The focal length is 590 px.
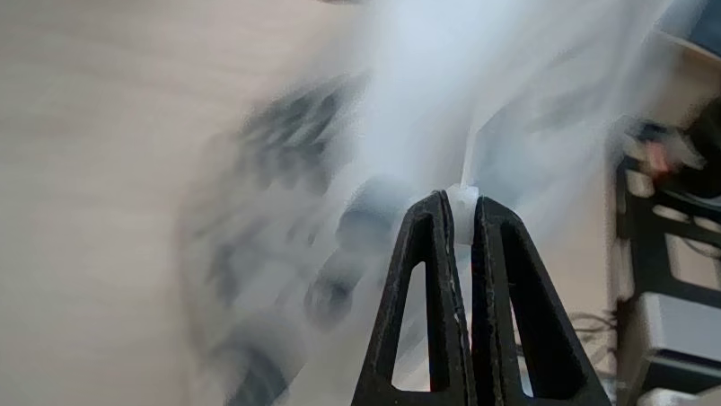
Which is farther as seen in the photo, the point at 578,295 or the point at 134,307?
the point at 578,295

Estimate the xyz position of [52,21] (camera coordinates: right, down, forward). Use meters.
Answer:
(-0.131, -0.078, 0.266)

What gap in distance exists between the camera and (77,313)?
20.2cm

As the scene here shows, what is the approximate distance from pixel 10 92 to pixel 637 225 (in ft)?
1.56

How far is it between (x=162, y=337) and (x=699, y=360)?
41.8 centimetres

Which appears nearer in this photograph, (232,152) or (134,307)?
(134,307)

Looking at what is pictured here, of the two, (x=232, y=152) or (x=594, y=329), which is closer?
(x=232, y=152)

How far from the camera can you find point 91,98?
0.25 meters

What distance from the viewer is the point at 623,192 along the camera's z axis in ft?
1.76

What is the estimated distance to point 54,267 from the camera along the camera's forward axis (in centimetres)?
20.9

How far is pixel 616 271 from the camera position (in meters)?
0.50

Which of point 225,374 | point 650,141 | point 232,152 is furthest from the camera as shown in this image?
point 650,141

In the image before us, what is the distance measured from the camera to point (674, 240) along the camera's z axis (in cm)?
51.1

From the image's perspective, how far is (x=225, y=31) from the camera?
28.9 cm

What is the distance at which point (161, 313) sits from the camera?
0.687ft

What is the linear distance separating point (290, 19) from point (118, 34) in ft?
0.27

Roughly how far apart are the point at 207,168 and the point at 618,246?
1.321 ft

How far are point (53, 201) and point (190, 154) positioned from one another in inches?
2.12

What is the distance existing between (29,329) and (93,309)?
0.76 inches

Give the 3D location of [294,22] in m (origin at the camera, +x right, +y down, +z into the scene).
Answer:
(-0.033, -0.091, 0.303)

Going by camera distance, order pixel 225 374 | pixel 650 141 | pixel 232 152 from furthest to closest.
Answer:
1. pixel 650 141
2. pixel 232 152
3. pixel 225 374

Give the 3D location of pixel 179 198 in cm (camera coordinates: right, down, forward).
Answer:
(-7.1, -0.1, 23.8)

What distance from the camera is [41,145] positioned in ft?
0.77
